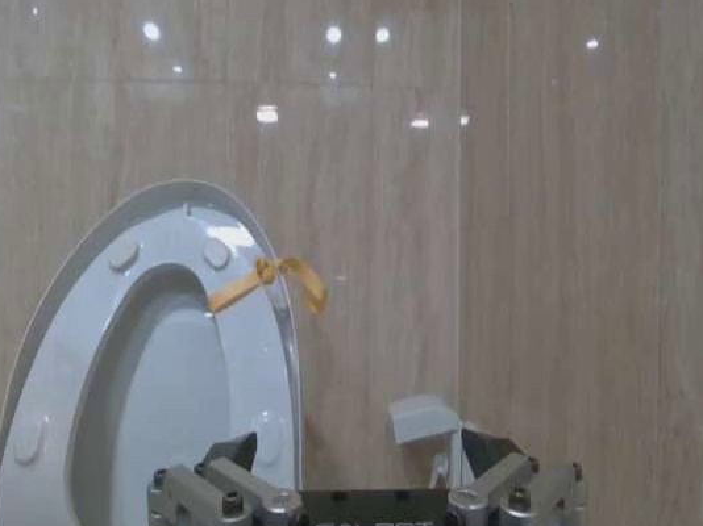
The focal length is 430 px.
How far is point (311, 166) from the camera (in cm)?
86.1
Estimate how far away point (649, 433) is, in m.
0.31
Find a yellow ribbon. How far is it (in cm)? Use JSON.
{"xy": [269, 268], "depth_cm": 57.1}
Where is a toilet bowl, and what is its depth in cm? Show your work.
Position in the image: (132, 379)
Edge pixels: (6, 399), (299, 408)
Size in the image = √((299 - 6)² + (408 - 399)²) = 293 px
True size ≈ 38.0 cm
Distance from the camera = focal length · true size / size in the image = 430 · 38.0 / 293 = 55.8 cm
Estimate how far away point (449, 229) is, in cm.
84.5
